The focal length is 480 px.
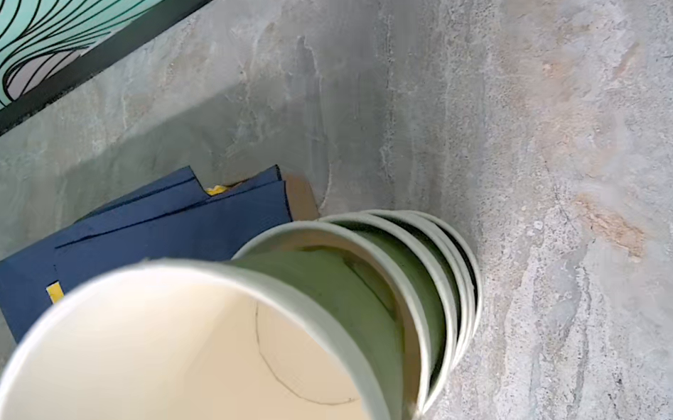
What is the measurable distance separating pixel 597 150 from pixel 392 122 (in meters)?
0.151

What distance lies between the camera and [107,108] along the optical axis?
48.7cm

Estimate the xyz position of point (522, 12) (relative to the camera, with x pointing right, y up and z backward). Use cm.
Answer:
(13.9, 13.7, -34.0)

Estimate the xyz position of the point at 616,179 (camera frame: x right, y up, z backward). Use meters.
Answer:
(0.194, 0.020, -0.310)

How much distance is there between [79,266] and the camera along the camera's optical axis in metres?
0.389

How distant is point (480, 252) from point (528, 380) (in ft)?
0.295

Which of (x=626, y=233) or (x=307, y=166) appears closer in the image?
(x=626, y=233)

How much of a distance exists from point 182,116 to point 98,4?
0.438ft

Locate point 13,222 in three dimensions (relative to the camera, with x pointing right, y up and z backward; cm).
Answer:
(-32.2, -1.2, -52.9)

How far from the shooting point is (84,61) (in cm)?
52.3

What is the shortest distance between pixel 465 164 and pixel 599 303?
0.130 m

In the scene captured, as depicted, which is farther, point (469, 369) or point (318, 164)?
point (318, 164)

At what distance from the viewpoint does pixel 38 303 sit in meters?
0.402

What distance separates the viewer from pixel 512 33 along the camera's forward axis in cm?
34.2

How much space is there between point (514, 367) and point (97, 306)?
29.9cm

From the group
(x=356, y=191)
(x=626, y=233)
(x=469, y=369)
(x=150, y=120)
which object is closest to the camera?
(x=626, y=233)

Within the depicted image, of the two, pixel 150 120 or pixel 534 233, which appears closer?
pixel 534 233

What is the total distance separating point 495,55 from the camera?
346 mm

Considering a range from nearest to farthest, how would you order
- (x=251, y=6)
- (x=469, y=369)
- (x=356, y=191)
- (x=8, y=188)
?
(x=469, y=369) → (x=356, y=191) → (x=251, y=6) → (x=8, y=188)

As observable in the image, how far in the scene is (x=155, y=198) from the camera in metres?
0.368

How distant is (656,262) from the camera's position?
0.980 feet

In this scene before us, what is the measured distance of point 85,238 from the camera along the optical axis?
38.6 centimetres

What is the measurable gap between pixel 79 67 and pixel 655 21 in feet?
1.729
